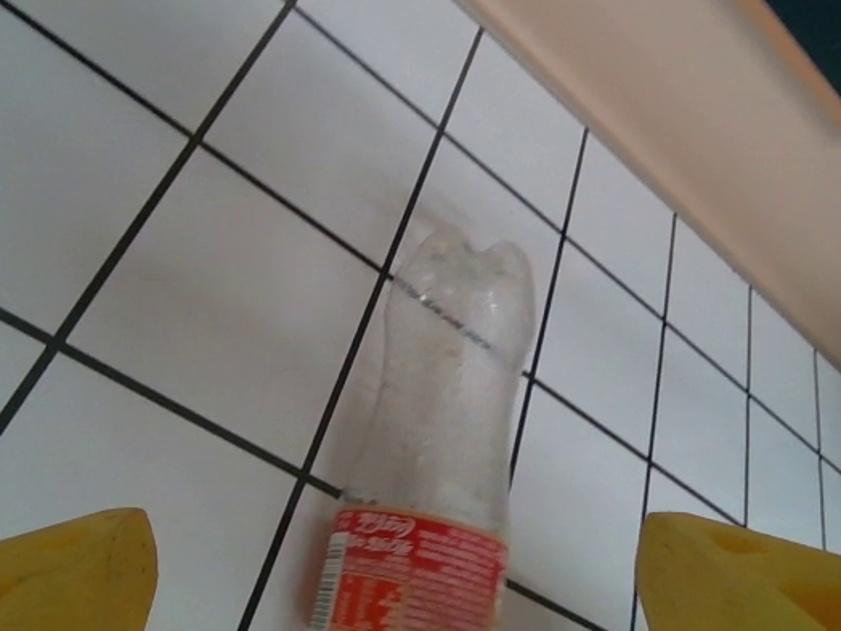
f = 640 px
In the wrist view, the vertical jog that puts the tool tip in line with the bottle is 93 mm down.
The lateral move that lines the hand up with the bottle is 4 mm right.
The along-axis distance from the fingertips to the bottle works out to 62 mm.
